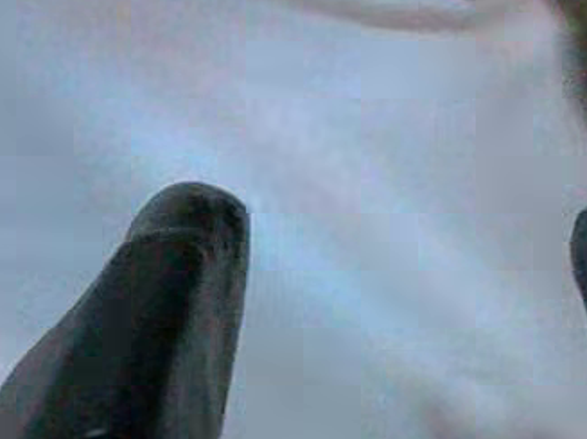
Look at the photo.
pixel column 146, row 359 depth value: 6.5 cm
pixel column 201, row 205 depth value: 9.2 cm
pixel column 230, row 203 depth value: 10.0 cm
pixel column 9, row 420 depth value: 6.4 cm
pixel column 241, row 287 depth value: 9.9 cm
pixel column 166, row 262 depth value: 7.6 cm
